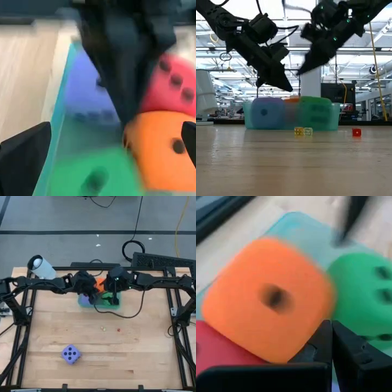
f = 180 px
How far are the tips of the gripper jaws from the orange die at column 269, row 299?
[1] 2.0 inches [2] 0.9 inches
[1]
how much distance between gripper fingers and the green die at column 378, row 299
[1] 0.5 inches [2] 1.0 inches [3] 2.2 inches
[3]
